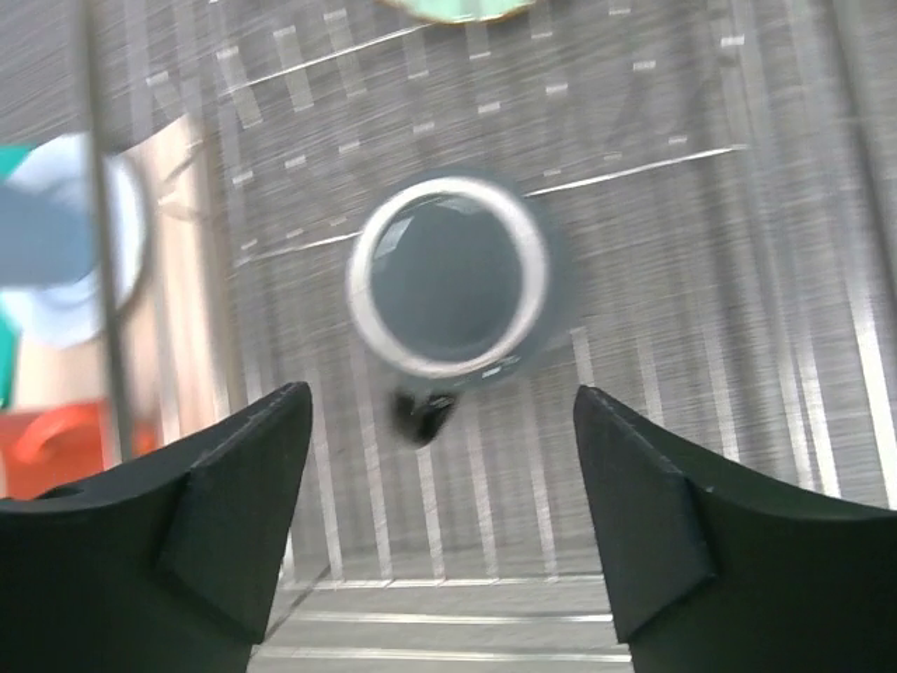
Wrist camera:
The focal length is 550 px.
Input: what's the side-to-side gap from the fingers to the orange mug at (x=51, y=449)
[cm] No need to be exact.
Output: left 21cm
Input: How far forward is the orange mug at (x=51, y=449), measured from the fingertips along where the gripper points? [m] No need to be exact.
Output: 0.06m
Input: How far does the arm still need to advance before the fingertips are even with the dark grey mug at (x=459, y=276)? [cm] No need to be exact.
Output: 6cm
